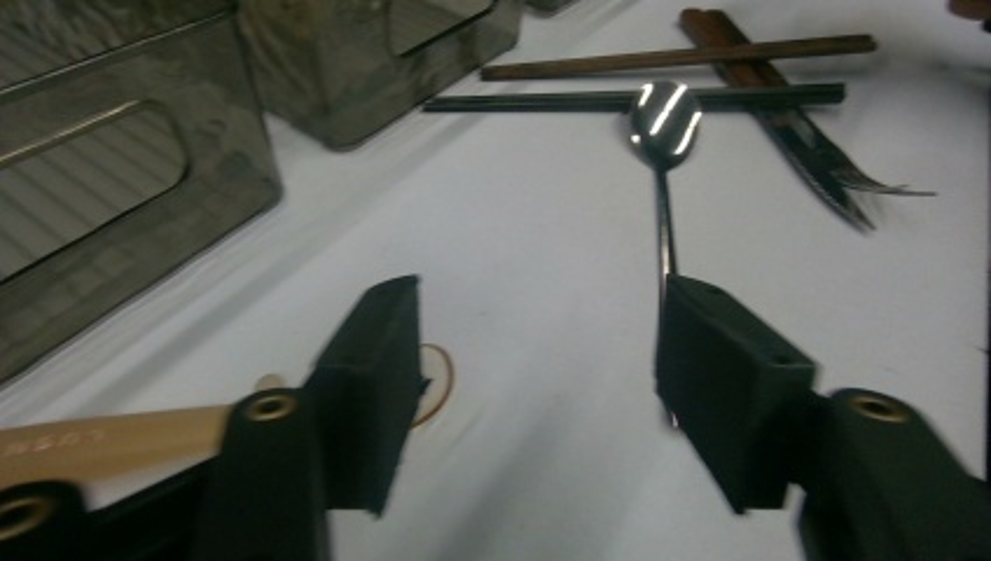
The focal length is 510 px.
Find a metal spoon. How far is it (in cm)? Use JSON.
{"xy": [664, 120], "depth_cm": 24.8}
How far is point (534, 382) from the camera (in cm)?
17.0
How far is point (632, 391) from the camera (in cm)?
17.2
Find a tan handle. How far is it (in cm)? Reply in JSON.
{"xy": [104, 435], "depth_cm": 13.4}
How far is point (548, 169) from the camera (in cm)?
23.8
